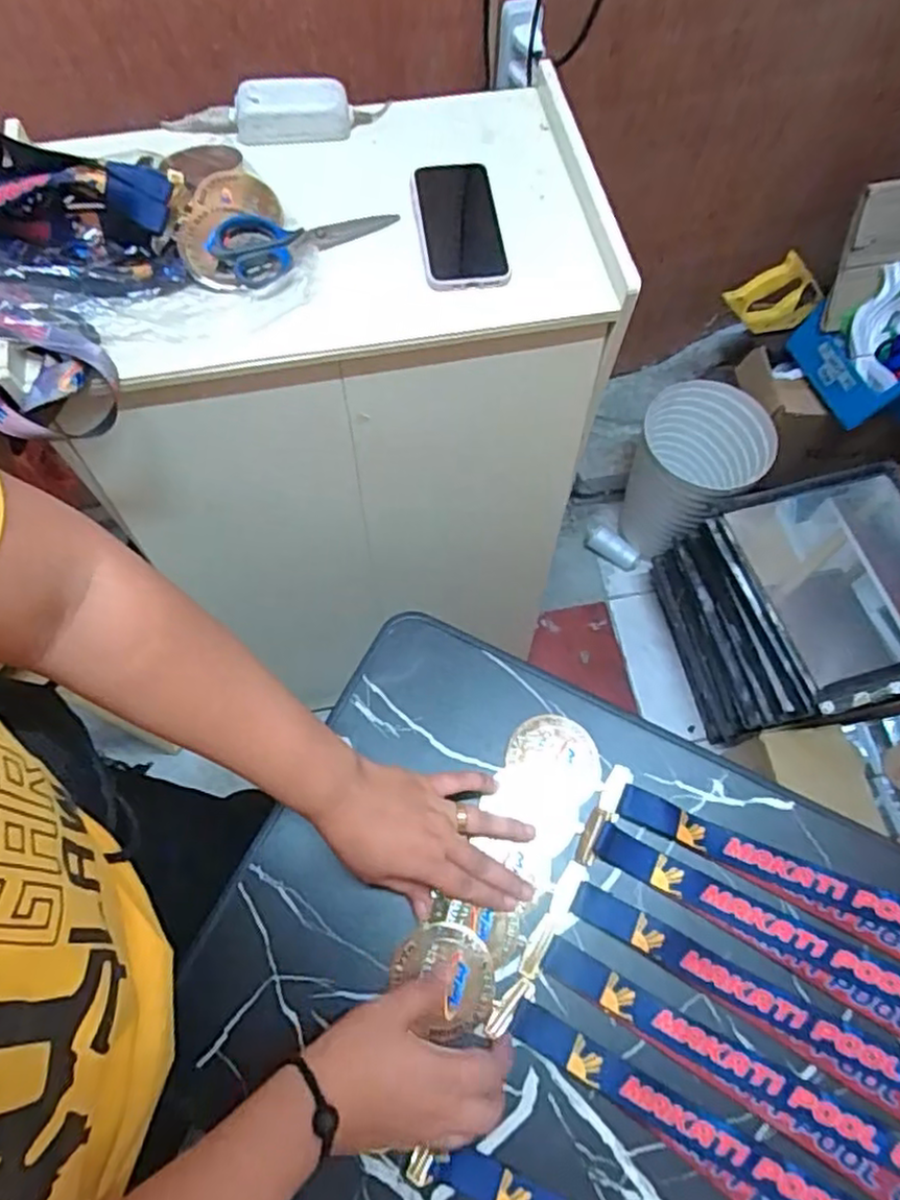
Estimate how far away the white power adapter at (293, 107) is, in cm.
67.8
